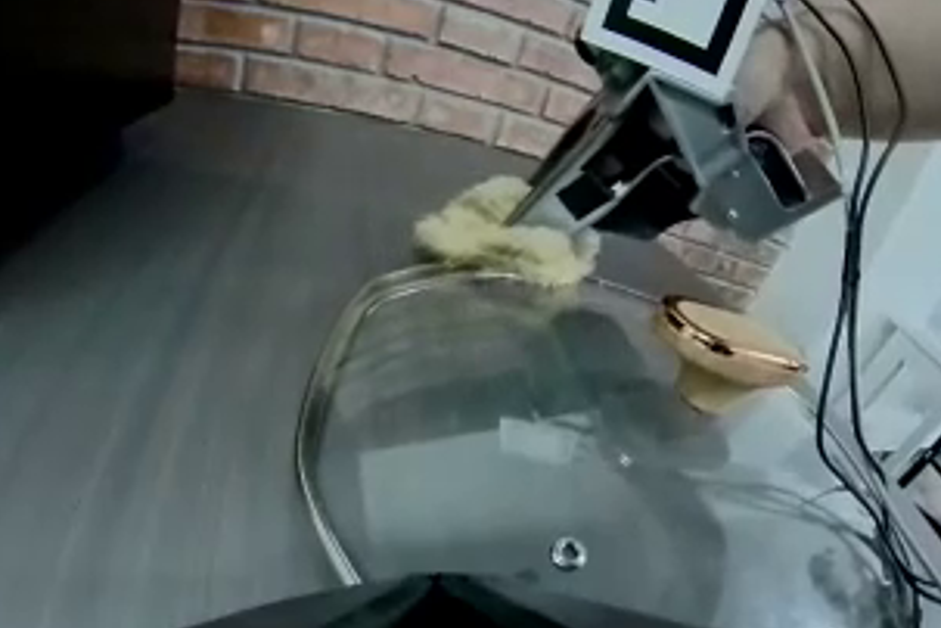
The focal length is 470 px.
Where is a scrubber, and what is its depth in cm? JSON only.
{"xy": [495, 234], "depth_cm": 25.8}
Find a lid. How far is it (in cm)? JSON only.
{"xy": [579, 452], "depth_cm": 18.9}
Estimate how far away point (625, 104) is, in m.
0.18
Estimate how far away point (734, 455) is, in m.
0.21
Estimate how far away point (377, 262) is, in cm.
27.6
